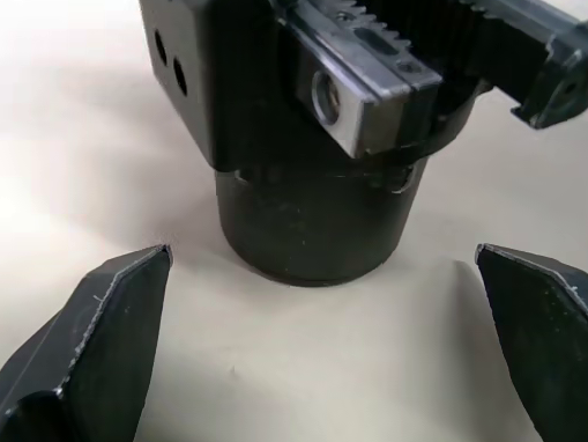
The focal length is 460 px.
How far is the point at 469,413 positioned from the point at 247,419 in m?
0.04

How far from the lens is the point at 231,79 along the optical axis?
6.0 cm

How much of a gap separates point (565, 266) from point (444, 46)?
43mm

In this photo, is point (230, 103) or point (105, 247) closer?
point (230, 103)

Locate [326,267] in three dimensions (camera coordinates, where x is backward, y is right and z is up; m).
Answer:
(-0.100, 0.007, -0.010)

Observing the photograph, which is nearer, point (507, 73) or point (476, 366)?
point (507, 73)

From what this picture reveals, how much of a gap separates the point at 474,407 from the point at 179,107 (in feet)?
0.26

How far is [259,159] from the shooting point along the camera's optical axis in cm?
7.0

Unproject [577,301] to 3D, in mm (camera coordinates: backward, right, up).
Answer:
(-69, 43, -12)

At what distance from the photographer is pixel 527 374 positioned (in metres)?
0.08

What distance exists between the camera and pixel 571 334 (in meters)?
0.07

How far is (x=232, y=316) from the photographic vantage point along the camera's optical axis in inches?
3.94

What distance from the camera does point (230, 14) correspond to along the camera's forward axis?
0.06 m

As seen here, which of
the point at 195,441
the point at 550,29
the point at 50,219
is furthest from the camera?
the point at 50,219

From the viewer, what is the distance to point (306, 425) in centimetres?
8.6

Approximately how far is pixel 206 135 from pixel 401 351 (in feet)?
0.20

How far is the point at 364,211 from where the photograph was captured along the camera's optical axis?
8.9 centimetres

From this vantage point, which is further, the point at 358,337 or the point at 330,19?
the point at 358,337

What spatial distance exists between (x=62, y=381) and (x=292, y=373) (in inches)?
1.86

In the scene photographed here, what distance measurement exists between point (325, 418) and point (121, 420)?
37 millimetres

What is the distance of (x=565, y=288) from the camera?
7.2 cm

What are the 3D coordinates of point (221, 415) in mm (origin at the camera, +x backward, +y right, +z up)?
(-86, -14, -37)

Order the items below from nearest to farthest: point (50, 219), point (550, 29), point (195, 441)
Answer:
point (550, 29) → point (195, 441) → point (50, 219)
